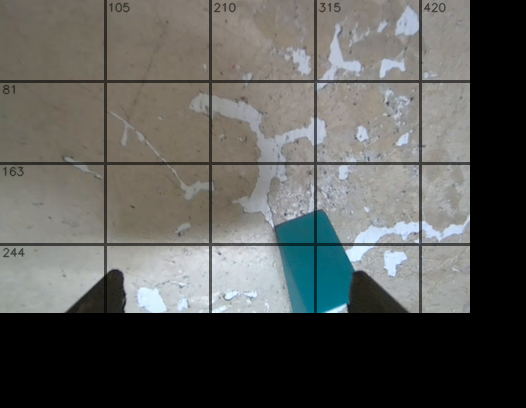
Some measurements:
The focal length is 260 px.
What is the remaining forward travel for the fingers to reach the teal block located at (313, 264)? 2.5 cm
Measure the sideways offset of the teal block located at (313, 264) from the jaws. right: 3.9 cm
